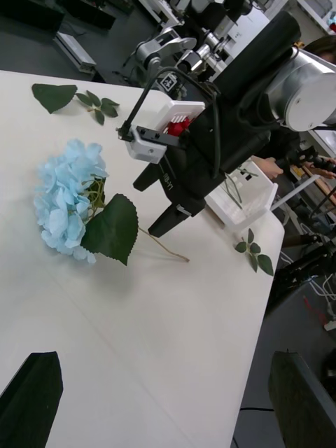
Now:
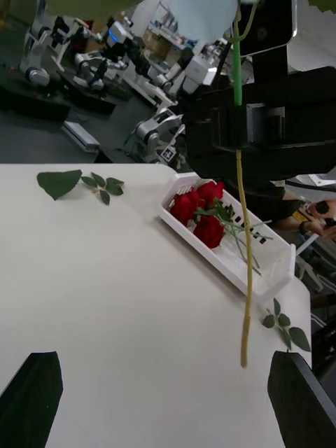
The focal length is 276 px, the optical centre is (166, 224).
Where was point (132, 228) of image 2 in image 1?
[124, 150]
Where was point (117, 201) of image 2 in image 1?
[111, 122]
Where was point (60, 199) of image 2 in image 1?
[55, 113]
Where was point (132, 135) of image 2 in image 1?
[132, 57]
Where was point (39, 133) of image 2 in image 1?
[29, 43]
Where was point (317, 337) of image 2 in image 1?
[284, 271]
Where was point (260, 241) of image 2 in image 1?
[246, 178]
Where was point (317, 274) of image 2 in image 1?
[301, 223]
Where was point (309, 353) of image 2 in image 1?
[272, 277]
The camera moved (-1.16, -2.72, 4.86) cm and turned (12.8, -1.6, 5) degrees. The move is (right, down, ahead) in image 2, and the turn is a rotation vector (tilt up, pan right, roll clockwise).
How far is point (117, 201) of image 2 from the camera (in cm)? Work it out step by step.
Same point in image 1: (111, 122)
Lens distortion: small
Corrected for the turn = (111, 122) rotated by (-12.8, 1.6, -5) degrees = (116, 192)
Shift in y = 192 - 201 = -9 px, too small to triangulate
Depth by eye ≈ 66.9 cm
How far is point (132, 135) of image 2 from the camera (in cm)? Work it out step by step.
Same point in image 1: (132, 57)
Lens distortion: small
Corrected for the turn = (132, 57) rotated by (-12.8, 1.6, -5) degrees = (132, 135)
Shift in x = 132 - 132 = 0 px, too small to triangulate
Depth by eye ≈ 377.0 cm
